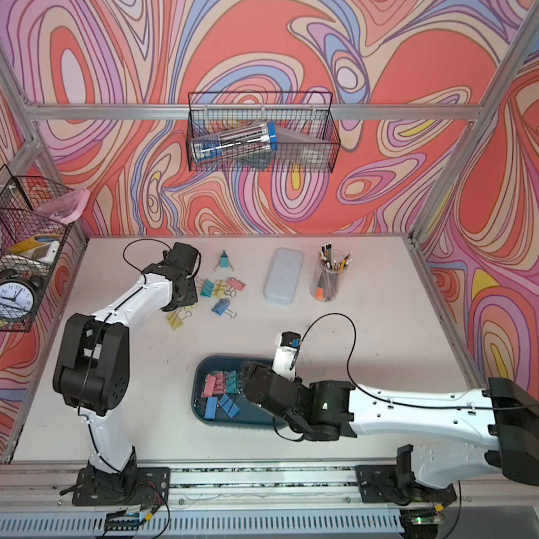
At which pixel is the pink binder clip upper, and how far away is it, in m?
(238, 285), 1.079 m
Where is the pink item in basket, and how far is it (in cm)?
(66, 208), 78.6 cm
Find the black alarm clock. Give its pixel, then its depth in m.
(12, 298), 0.686 m
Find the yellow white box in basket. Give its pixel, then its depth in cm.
(45, 249), 74.8 cm
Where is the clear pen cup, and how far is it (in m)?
(330, 265), 0.933 m
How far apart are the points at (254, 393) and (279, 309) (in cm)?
48.8
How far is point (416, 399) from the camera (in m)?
0.485
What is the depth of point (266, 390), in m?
0.550
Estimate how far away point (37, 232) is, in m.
0.812
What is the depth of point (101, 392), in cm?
49.3
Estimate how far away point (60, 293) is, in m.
1.121
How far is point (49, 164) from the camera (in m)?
1.006
